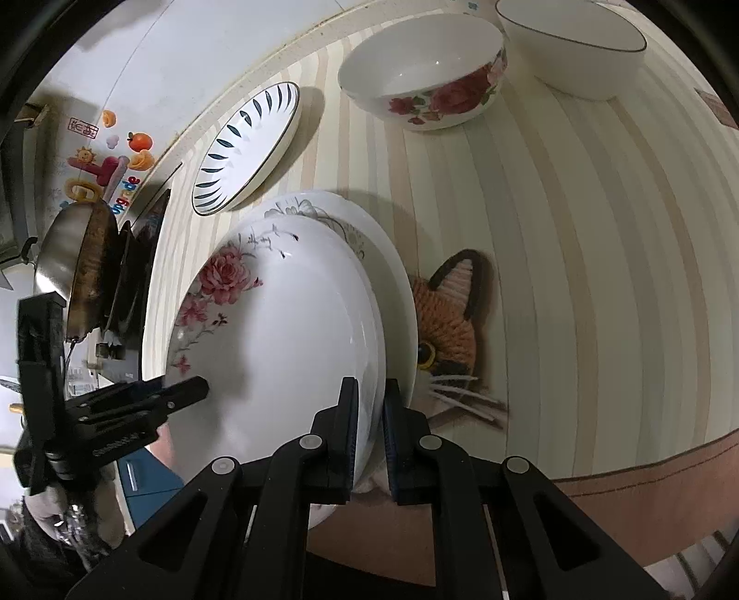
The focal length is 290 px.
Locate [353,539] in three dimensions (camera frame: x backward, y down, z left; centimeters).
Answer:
(-14.3, 14.6, 1.1)

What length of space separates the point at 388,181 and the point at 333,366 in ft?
0.391

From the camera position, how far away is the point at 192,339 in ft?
0.653

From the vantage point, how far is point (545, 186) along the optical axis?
0.398 ft

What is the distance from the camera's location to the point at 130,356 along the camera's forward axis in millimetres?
382

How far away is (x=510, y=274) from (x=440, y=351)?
0.052m

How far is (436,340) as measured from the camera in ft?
0.464

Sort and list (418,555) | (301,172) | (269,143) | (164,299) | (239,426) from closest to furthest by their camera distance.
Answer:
1. (418,555)
2. (239,426)
3. (301,172)
4. (269,143)
5. (164,299)

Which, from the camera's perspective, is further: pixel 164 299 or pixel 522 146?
pixel 164 299

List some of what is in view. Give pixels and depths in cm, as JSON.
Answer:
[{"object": "rose-painted bowl", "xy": [429, 74], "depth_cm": 16.6}]

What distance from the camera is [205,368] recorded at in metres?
0.196

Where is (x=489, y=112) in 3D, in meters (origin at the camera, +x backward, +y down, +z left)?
(-0.140, -0.132, -0.078)

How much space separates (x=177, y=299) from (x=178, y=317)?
4.98 inches

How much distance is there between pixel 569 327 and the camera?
0.110 meters

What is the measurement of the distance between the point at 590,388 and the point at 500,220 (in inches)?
3.77

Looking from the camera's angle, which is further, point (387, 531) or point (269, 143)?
point (269, 143)

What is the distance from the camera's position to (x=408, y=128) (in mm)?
156

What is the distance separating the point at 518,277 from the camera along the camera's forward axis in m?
0.125
